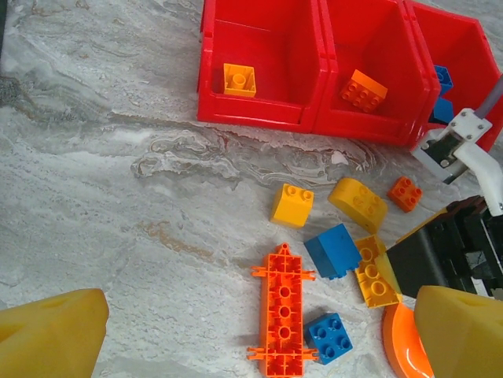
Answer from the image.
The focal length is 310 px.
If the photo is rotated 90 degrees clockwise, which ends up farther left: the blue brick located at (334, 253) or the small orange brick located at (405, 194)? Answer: the blue brick
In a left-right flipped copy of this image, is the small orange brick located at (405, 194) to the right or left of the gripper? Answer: left
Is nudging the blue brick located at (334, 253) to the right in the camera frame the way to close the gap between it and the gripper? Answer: no
